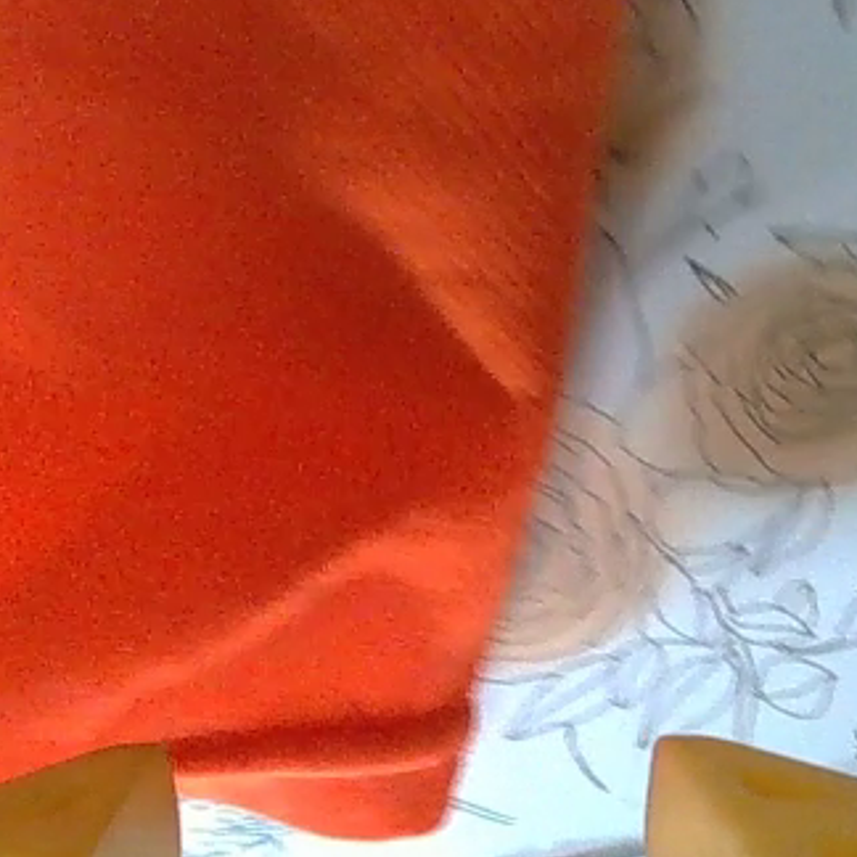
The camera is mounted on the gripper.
Question: how far to strafe and how far to raise or lower to aim at the orange cloth at (x=72, y=157)
Use m.
Answer: 0.035 m left / 0.049 m up

Question: remaining fingertip advance to the orange cloth at (x=72, y=157) in m?
Answer: 0.039 m

